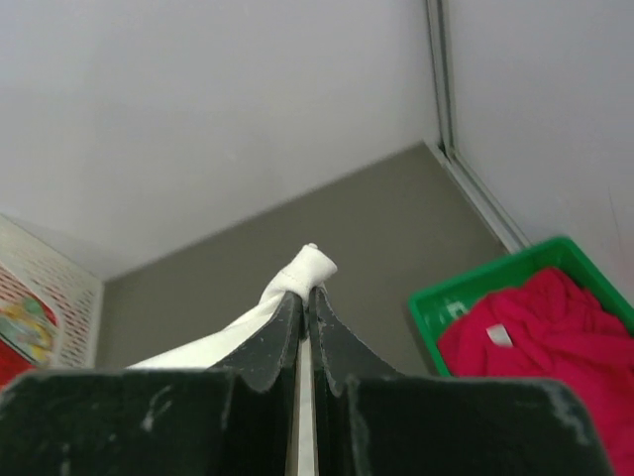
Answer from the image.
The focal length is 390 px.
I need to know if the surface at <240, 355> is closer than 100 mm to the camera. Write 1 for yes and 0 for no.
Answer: 1
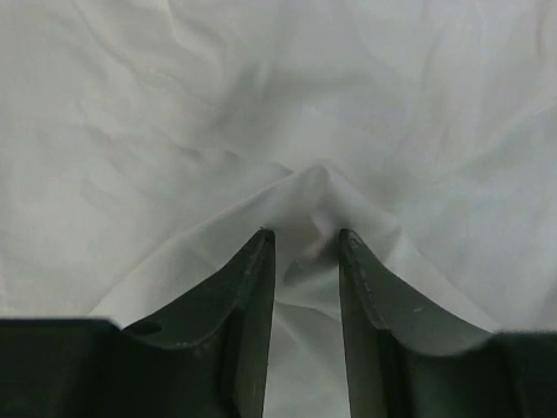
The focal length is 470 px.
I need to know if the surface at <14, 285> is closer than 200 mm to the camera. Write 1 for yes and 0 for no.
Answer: 1
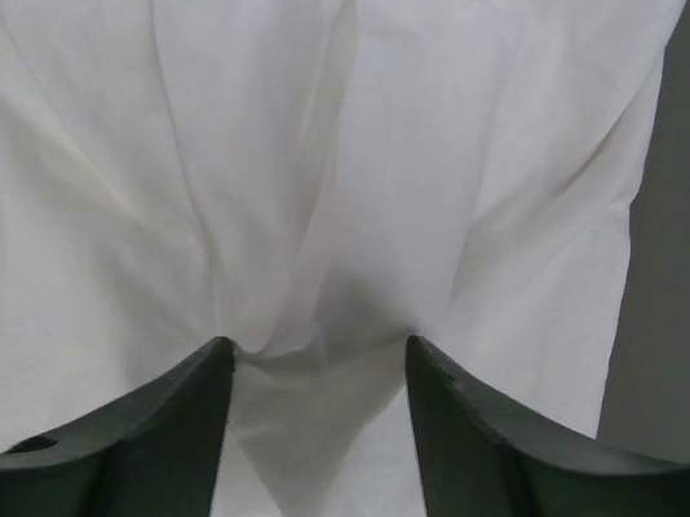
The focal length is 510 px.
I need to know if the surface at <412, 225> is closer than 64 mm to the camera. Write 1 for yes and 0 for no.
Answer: 0
